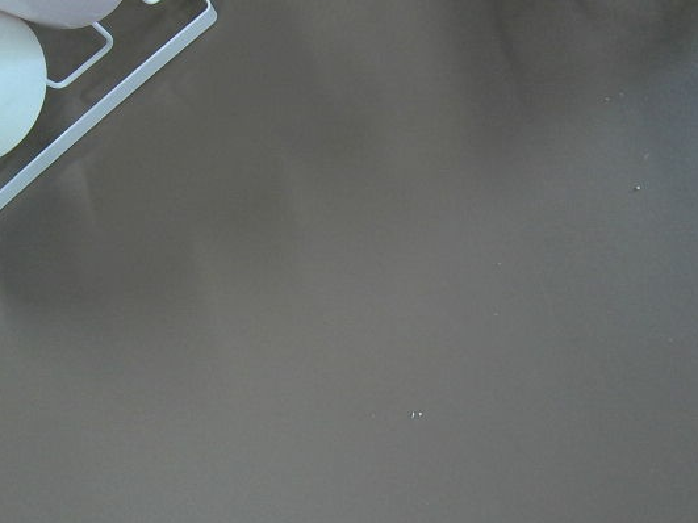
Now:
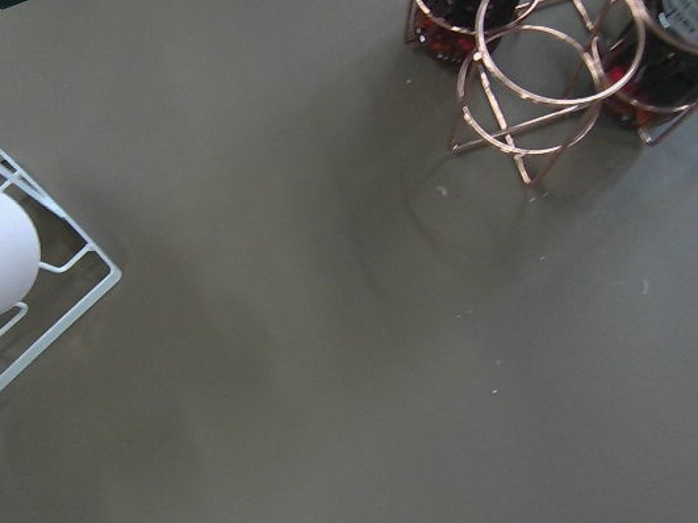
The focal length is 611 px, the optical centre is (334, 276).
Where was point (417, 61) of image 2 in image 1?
out of view
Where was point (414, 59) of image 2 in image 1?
out of view
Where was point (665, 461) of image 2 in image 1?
out of view
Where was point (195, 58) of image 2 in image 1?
out of view
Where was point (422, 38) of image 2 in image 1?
out of view
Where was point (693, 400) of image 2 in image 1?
out of view
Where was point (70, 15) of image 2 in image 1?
out of view
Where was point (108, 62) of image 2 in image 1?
out of view
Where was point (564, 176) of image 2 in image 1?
out of view
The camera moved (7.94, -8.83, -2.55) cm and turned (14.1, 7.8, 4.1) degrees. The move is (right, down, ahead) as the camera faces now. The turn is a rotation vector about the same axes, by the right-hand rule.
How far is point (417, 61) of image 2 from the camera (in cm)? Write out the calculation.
In image 1: out of view, so can't triangulate
Depth by eye: about 47.1 cm
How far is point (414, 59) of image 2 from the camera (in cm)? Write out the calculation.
In image 1: out of view, so can't triangulate
Depth by eye: about 47.2 cm
